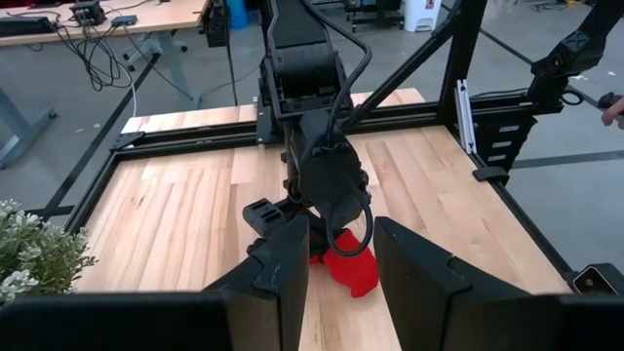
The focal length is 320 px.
pointing at the glove at <353, 272>: required horizontal and vertical move
right 4.0 cm; down 20.0 cm

Along the gripper's pointing direction, how far is the fingertip plane from the glove at <353, 272>?
24.8 cm

